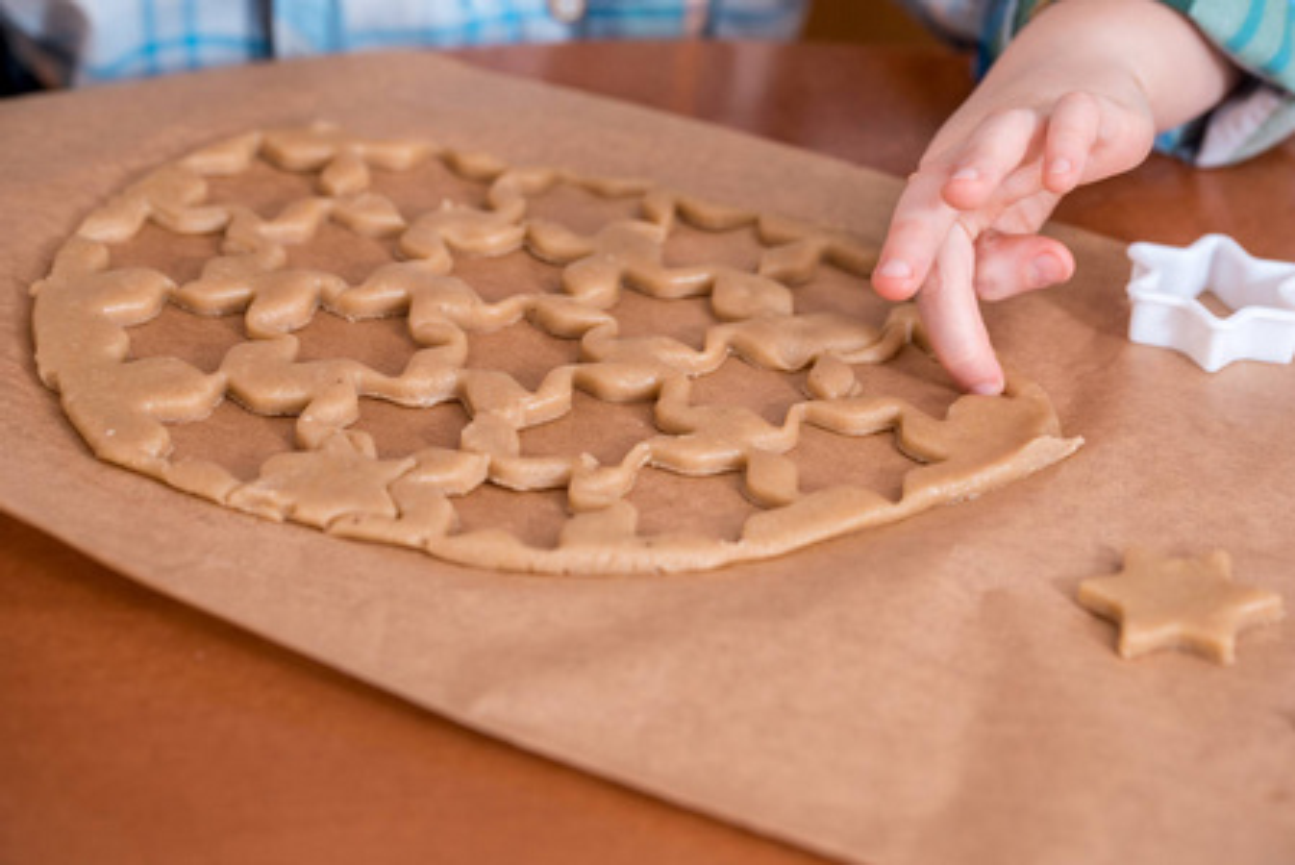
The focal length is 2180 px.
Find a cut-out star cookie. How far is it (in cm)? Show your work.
Pixel: (1178, 604)
Edge pixels: (1080, 595), (1282, 612)
Span in pixels = sqrt((1282 - 1080)**2 + (612 - 595)**2) = 203 px
Actual span ~ 4.7 cm
Distance = focal length * actual span / span in pixels = 2180 * 4.7 / 203 = 50.5 cm
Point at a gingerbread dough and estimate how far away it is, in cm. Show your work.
Pixel: (483, 393)
Edge pixels: (33, 289), (1071, 445)
Span in pixels = sqrt((1071 - 33)**2 + (445 - 289)**2) = 1050 px
Actual span ~ 27.4 cm
Distance = focal length * actual span / span in pixels = 2180 * 27.4 / 1050 = 56.9 cm
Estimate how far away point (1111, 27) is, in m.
0.650
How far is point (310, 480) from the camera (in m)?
0.526
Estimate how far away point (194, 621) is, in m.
0.495
